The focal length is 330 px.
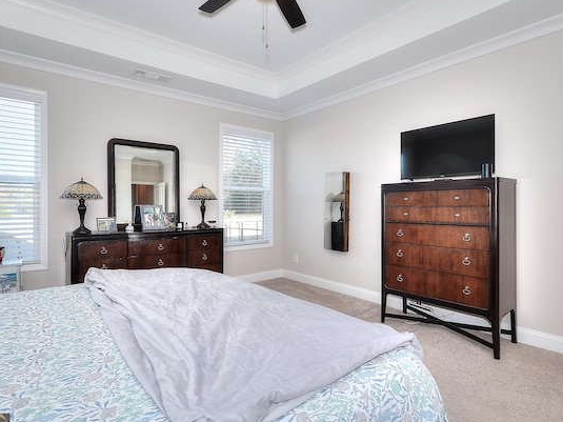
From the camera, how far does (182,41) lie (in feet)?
11.8

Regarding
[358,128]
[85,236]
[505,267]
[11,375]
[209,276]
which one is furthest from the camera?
[358,128]

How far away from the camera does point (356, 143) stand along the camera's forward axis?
429cm

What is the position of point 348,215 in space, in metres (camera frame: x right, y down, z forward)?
(0.90, 0.06, 4.37)

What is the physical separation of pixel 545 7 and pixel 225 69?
123 inches

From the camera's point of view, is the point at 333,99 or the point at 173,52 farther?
the point at 333,99

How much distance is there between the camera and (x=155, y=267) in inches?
143

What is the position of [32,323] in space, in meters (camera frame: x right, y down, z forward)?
(-1.11, 0.50, 1.45)

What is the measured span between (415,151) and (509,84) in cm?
97

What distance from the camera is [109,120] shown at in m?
3.83

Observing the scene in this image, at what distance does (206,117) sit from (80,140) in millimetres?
1620

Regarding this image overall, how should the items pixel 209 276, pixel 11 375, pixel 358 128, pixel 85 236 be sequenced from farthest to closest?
1. pixel 358 128
2. pixel 85 236
3. pixel 209 276
4. pixel 11 375

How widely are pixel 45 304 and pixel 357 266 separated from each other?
341 centimetres

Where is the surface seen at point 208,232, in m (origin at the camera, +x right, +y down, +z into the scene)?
(-0.90, 0.26, 4.07)

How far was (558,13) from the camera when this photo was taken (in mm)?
2606

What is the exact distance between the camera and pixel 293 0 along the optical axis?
225cm

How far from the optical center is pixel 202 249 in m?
4.03

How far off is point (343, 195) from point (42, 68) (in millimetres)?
3656

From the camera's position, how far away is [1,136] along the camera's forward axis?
3.23 metres

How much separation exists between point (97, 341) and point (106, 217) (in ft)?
9.40

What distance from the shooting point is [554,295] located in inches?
108

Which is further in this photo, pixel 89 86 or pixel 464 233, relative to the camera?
pixel 89 86
